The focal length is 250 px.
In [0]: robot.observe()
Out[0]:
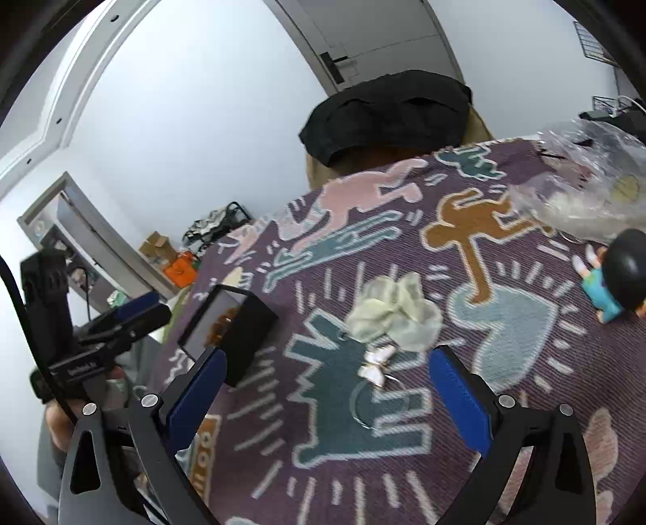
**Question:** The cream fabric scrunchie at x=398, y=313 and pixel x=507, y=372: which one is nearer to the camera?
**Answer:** pixel x=507, y=372

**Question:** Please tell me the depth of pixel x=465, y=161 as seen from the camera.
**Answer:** 13.5 inches

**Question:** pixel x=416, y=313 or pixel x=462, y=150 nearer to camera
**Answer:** pixel x=416, y=313

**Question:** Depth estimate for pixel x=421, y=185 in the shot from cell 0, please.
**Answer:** 14.6 inches

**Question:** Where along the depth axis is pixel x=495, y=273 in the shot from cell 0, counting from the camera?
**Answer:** 8.5 inches

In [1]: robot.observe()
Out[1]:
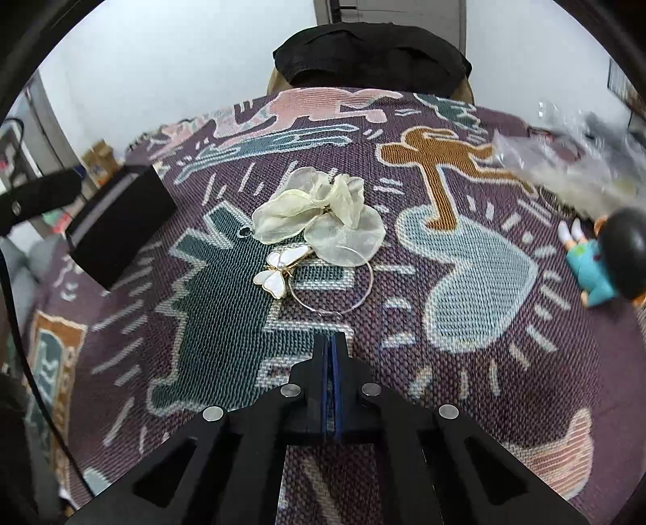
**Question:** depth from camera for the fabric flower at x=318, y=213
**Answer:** 6.7 inches

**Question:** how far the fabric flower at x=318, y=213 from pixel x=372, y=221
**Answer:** 1.5 inches

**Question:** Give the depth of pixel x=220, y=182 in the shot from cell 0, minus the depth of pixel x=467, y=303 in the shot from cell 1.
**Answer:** 63.6 inches

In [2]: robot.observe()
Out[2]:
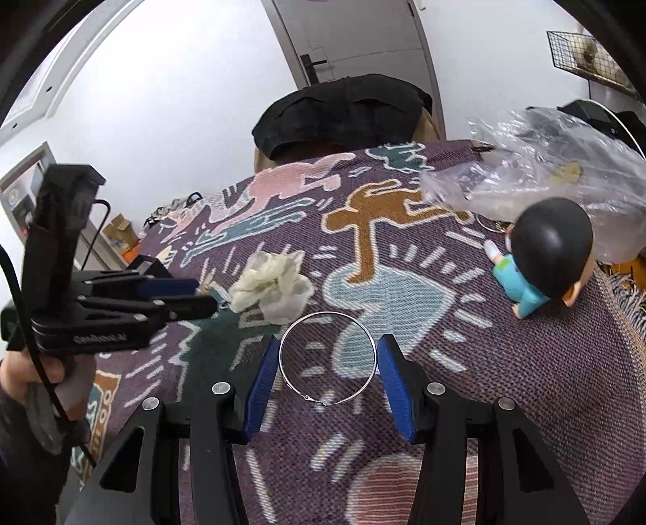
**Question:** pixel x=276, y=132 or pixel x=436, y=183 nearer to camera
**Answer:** pixel x=436, y=183

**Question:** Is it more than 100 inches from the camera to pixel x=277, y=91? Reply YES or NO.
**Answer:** NO

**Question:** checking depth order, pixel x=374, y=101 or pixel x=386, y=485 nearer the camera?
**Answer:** pixel x=386, y=485

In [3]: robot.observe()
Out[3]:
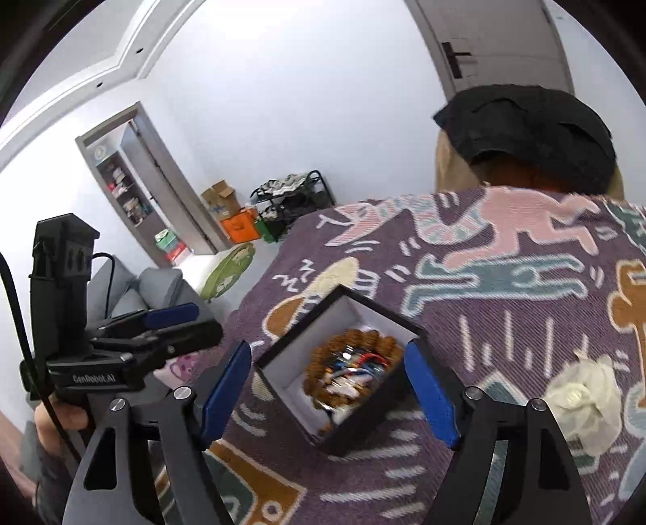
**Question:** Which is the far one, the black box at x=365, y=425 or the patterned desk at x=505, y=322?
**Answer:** the patterned desk

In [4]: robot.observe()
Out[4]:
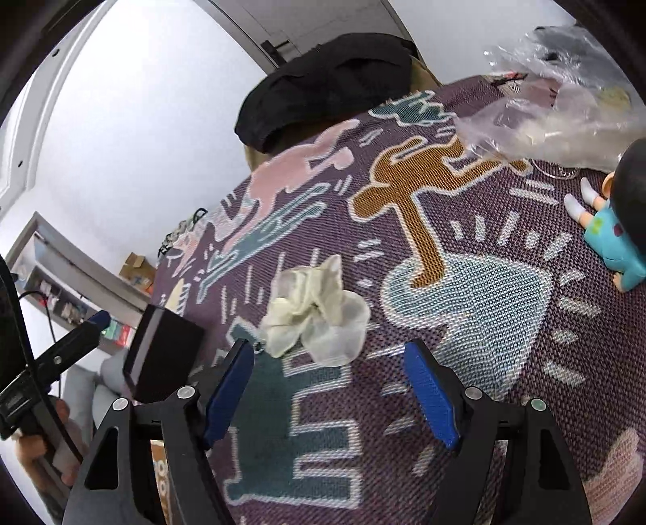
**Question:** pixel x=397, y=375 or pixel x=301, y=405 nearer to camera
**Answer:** pixel x=397, y=375

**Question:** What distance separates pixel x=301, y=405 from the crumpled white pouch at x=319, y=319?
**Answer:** 2.5 inches

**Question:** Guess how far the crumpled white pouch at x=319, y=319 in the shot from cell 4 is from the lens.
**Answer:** 6.9 inches

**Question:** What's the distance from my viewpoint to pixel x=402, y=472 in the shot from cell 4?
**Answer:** 3.8 inches

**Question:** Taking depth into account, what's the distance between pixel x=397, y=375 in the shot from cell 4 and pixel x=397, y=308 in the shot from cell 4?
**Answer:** 1.7 inches

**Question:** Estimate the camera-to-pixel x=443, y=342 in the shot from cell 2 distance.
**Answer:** 6.1 inches

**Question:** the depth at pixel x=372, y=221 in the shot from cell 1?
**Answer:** 6.5 inches

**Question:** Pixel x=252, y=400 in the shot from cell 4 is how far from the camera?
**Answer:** 7.0 inches

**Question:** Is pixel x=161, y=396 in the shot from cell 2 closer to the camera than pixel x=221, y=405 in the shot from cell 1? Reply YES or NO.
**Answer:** NO

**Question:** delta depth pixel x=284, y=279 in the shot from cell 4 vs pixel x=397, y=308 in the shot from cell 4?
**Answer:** 1.7 inches

